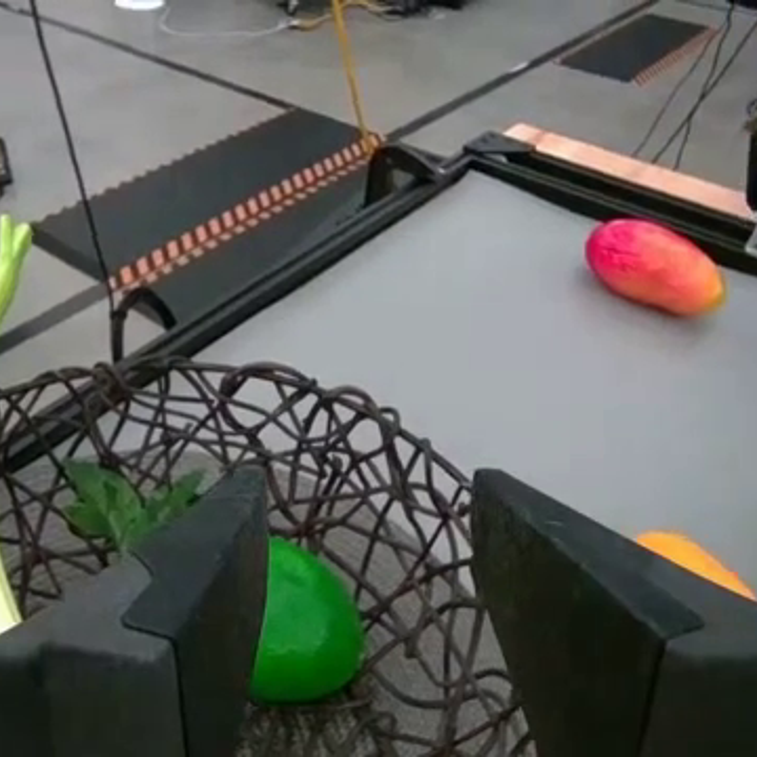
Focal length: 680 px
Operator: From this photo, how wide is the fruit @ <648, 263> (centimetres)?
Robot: about 6.1 cm
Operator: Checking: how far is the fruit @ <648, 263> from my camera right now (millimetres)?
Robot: about 544 mm
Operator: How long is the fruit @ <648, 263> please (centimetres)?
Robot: about 10.9 cm
